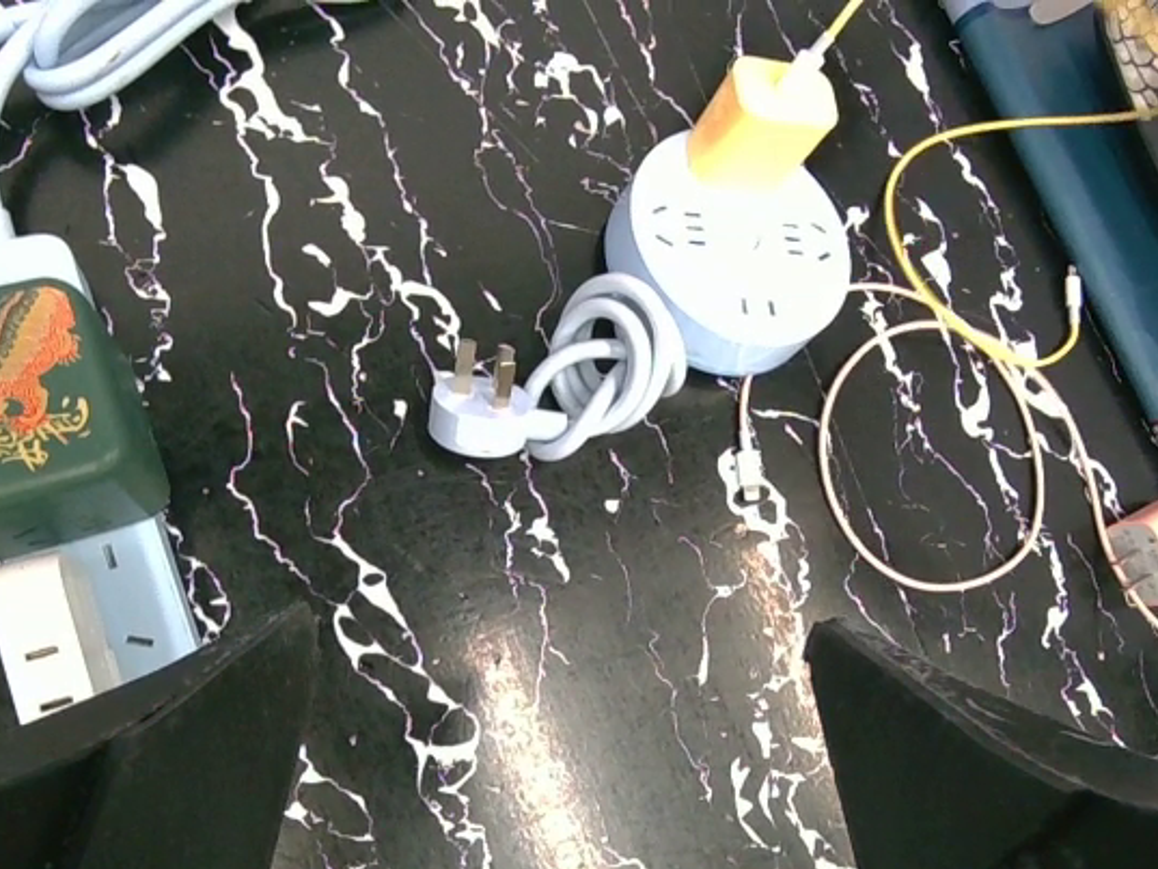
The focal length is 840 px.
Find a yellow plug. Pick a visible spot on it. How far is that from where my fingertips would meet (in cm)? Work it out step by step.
Where the fingertips would meet: at (567, 634), depth ≈ 14.9 cm
Yellow plug: at (770, 117), depth ≈ 30.3 cm
Forward = object depth - fingertip depth = 30.3 - 14.9 = 15.4 cm
Right of the fingertips ≈ 7.2 cm
Down from the fingertips ≈ -16.7 cm
Distance = sqrt(forward^2 + right^2 + down^2) = sqrt(15.4^2 + 7.2^2 + (-16.7)^2) = 23.8 cm
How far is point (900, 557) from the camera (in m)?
0.37
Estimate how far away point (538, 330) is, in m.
0.34
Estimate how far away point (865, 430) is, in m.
0.38
